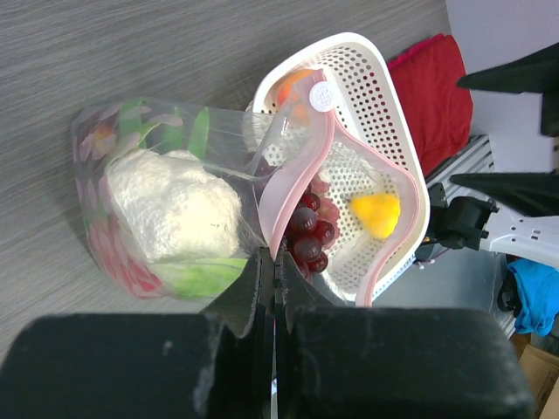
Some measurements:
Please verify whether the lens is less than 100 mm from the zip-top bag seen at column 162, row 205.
No.
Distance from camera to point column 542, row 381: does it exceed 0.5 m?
Yes.
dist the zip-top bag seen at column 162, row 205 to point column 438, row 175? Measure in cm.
65 cm.
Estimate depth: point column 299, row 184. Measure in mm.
163 mm.
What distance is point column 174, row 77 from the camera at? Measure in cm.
42 cm.
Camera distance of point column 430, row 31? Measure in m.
0.66 m.
